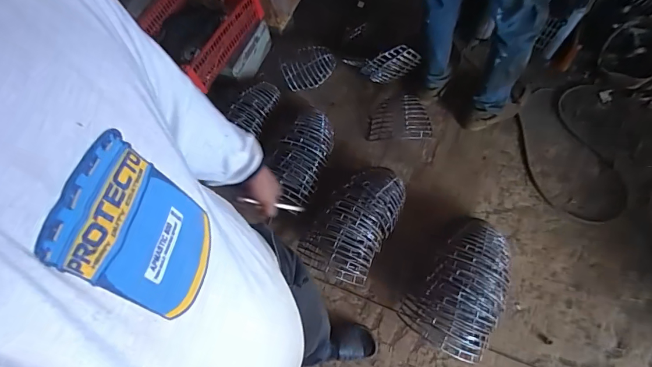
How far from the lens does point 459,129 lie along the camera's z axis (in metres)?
1.499

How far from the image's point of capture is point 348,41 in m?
1.722

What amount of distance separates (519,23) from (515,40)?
0.067 metres

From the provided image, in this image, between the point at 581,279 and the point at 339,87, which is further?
the point at 339,87

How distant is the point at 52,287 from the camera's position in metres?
0.165

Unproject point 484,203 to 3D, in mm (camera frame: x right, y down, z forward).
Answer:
(577, 71, 1392)

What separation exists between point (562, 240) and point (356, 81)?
993mm

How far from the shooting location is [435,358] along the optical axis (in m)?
1.205

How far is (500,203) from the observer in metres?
1.392

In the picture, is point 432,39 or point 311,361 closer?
point 311,361

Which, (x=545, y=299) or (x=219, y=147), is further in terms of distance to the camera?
(x=545, y=299)

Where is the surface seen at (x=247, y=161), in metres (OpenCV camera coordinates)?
(-0.119, -0.033, 0.573)

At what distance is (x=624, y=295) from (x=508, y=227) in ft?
1.361

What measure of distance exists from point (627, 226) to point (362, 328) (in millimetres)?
989

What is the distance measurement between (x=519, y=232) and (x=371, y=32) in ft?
3.337

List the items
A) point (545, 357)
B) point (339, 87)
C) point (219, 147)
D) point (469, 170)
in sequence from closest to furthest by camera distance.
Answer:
1. point (219, 147)
2. point (545, 357)
3. point (469, 170)
4. point (339, 87)

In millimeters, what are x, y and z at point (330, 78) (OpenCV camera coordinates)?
(21, -451, 1638)

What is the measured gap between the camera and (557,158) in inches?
57.90

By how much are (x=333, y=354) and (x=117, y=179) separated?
3.664ft

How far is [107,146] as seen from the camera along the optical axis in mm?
192

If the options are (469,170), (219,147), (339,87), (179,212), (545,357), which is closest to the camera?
(179,212)

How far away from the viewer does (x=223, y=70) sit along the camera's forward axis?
1428mm

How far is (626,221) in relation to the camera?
4.378 ft
